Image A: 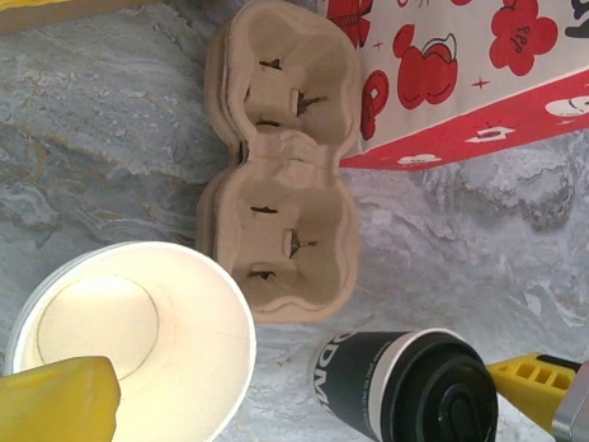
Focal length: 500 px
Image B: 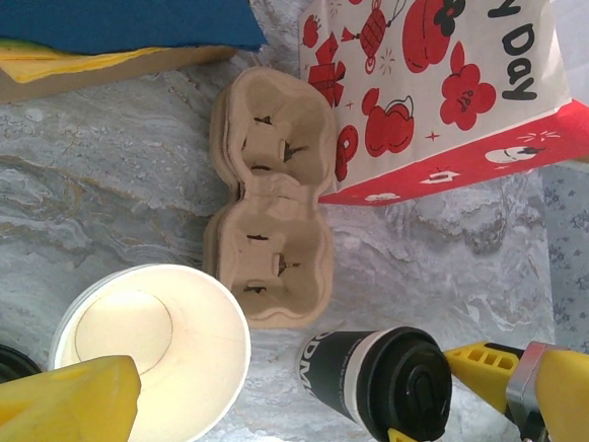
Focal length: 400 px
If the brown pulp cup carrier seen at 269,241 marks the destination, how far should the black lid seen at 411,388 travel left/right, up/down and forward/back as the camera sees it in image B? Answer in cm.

left by 11.4 cm, up by 10.5 cm and forward by 7.4 cm

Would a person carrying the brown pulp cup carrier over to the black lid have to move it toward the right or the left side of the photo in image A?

right

